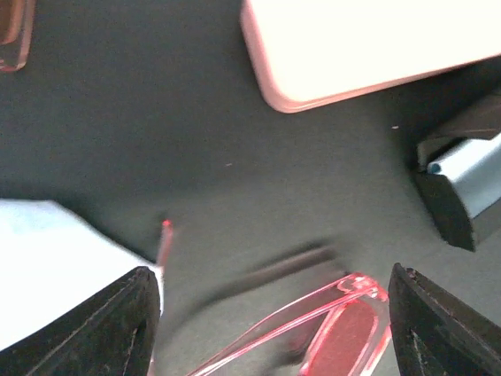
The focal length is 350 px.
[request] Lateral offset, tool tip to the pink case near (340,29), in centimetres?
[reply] 3.1 right
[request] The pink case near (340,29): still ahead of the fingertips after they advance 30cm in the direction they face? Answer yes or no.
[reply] No
